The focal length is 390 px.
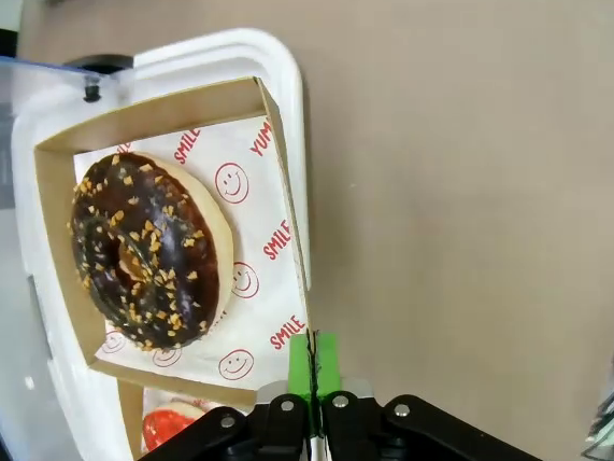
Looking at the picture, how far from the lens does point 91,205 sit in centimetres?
15.7

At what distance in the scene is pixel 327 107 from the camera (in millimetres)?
260

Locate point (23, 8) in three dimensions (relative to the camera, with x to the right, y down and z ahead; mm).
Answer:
(-334, -265, 315)

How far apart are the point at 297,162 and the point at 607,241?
233mm

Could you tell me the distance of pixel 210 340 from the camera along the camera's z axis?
181mm

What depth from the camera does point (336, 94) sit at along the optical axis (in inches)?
10.10

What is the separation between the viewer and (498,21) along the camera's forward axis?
0.219 m

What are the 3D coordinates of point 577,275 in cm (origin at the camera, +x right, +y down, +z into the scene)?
(19.9, 3.2, 23.7)

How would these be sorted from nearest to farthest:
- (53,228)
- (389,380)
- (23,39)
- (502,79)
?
(53,228) < (502,79) < (389,380) < (23,39)

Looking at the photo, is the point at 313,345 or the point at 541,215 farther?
the point at 541,215

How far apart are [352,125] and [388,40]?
0.066m

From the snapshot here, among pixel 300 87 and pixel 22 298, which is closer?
pixel 300 87

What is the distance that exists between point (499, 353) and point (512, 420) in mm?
70

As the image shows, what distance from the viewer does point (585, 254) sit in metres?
0.233

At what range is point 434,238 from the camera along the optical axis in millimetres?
259

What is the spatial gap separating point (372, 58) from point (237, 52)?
0.092 metres

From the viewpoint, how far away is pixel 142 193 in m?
0.148

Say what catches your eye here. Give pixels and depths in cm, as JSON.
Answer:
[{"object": "shallow brown cardboard carton", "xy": [156, 122], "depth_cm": 15.9}]
